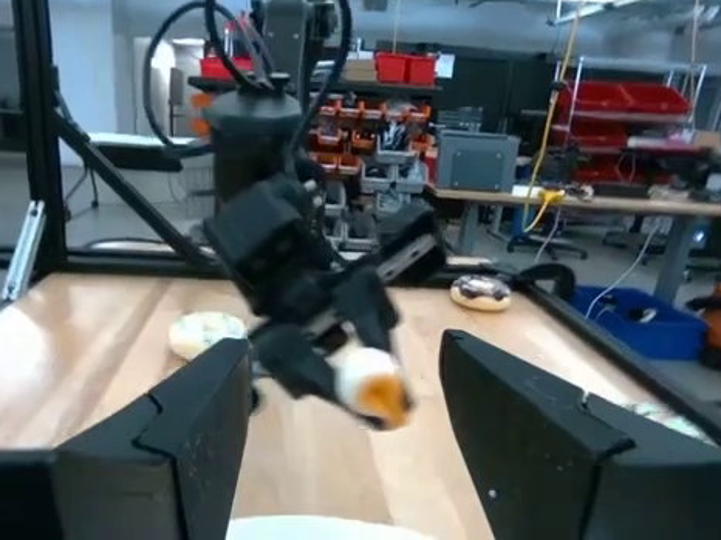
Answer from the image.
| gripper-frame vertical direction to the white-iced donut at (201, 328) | down |
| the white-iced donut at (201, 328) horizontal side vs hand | left |
